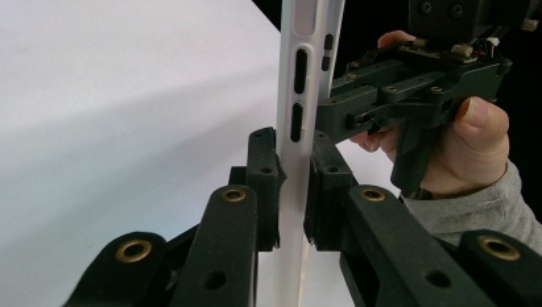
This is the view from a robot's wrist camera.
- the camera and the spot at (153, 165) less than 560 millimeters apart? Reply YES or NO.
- YES
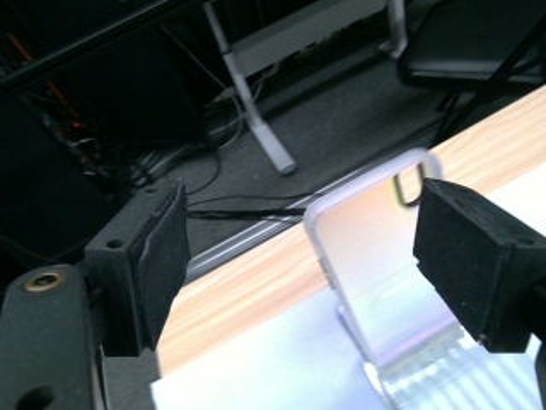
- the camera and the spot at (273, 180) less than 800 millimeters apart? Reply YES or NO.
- NO
